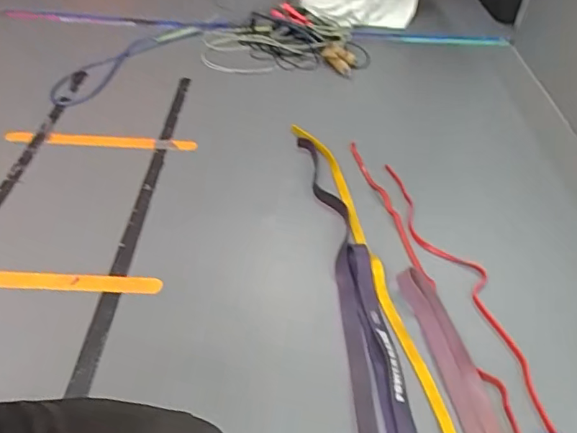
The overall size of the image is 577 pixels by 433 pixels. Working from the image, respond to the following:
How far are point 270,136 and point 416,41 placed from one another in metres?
0.85

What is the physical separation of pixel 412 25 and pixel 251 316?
1.46m

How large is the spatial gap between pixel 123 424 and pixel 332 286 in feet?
1.89

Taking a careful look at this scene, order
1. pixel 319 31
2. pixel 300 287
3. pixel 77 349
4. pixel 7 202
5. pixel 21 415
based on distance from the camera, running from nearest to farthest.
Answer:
pixel 21 415 < pixel 77 349 < pixel 300 287 < pixel 7 202 < pixel 319 31

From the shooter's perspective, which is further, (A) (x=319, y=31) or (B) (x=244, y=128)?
(A) (x=319, y=31)

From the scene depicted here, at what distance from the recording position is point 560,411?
51.24 inches

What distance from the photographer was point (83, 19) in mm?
1964

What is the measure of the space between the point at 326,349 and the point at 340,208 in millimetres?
369

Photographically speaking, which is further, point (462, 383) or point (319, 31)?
point (319, 31)

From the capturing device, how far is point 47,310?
101.6 cm

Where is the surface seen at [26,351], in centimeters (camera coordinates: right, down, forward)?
(-50.2, 25.9, 99.3)

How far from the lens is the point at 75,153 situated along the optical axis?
1347mm

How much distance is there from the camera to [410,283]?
3.404 feet

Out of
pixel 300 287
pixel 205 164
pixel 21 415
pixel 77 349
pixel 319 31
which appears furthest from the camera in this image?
pixel 319 31

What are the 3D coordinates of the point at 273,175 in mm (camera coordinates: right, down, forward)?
(-40, -112, 1393)

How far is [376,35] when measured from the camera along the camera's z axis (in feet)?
6.59

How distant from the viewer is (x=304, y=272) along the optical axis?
116.0 centimetres

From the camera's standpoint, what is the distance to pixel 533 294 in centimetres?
141.1

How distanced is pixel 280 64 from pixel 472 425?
1.32m

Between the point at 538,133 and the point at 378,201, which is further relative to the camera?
the point at 538,133

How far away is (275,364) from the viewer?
974 millimetres

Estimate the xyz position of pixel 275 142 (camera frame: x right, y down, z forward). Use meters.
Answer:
(-0.035, -0.211, 1.456)

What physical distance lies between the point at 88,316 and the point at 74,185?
438 mm
